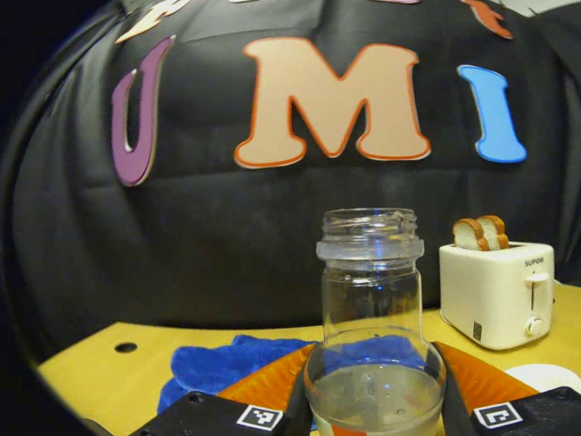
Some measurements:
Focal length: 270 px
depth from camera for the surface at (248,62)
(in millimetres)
about 444 mm
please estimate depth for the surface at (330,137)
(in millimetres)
about 430 mm
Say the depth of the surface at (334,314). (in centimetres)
about 9.4 cm
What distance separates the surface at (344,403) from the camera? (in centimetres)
about 7.8 cm
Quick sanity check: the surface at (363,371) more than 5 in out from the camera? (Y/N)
N
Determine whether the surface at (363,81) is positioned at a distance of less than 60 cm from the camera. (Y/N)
Y
